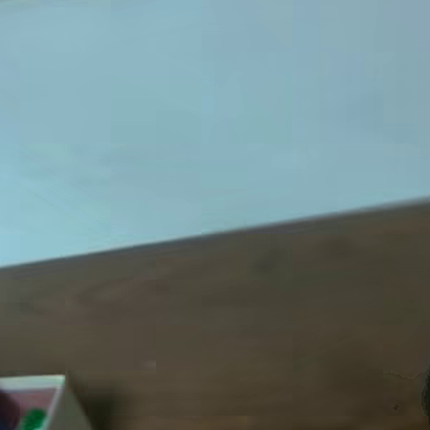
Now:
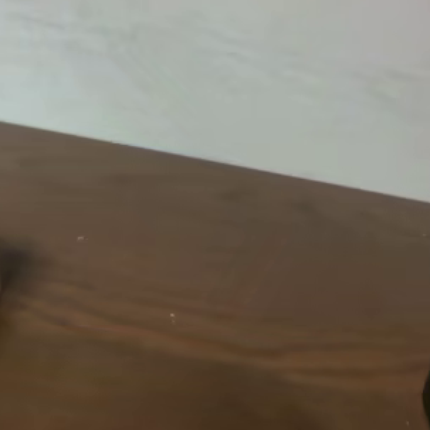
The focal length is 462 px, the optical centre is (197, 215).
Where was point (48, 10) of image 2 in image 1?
[54, 161]
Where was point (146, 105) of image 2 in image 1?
[165, 205]
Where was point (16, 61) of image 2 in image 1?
[43, 209]
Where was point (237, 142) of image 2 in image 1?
[256, 207]
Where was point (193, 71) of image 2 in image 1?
[194, 164]
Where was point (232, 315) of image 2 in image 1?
[300, 399]
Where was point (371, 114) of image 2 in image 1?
[367, 142]
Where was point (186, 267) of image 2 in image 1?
[247, 360]
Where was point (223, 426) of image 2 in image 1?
out of view
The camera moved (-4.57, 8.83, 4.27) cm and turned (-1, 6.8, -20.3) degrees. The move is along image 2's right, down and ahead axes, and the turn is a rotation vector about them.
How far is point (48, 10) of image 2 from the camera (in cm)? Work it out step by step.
Match in image 1: (54, 161)
Lens distortion: small
With the camera's turn undone = (54, 161) rotated by (1, -6.8, 20.3) degrees = (23, 92)
Shift in y = 92 − 10 = 82 px
Pixels from centre = 92 − 215 = -123 px
Depth = (focal length × move down − pixels from centre × move ahead) / shift = (462 × 8.83 − (-123) × 4.27) / 82 = (4079.46 − (-525.21)) / 82 = 4604.67 / 82 = 56.2 cm
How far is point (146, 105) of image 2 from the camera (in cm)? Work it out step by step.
Match in image 1: (165, 205)
Lens distortion: small
With the camera's turn undone = (165, 205) rotated by (1, -6.8, 20.3) degrees = (117, 177)
Shift in y = 177 − 105 = 72 px
Pixels from centre = 177 − 215 = -38 px
Depth = (focal length × move down − pixels from centre × move ahead) / shift = (462 × 8.83 − (-38) × 4.27) / 72 = (4079.46 − (-162.26)) / 72 = 4241.72 / 72 = 58.9 cm
